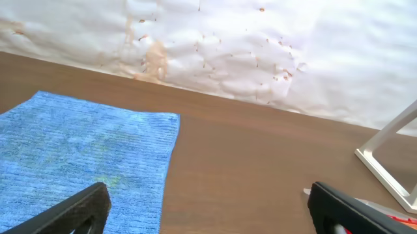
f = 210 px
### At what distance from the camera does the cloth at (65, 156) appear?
around 30.8 centimeters

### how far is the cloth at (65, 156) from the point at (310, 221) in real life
around 37.2 centimeters

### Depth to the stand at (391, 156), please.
around 53.6 centimeters

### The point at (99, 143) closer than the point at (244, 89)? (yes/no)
yes

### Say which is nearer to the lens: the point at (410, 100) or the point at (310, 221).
the point at (310, 221)

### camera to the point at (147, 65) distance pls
around 58.7 centimeters

